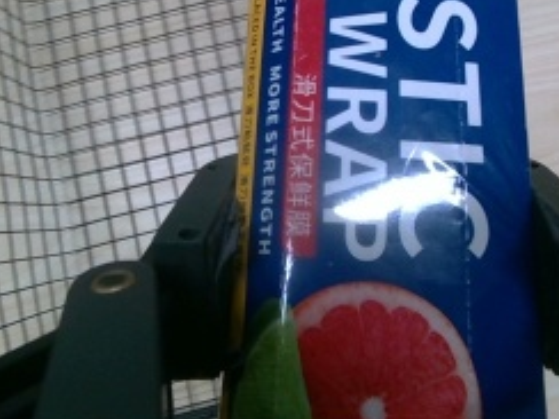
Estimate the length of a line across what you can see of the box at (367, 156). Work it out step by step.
True span ≈ 4.9 cm
Edge pixels: (241, 156), (528, 156)
Span in pixels = 528 − 241 = 287 px
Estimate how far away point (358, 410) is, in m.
0.072
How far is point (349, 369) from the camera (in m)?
0.074
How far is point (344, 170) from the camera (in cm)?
8.1
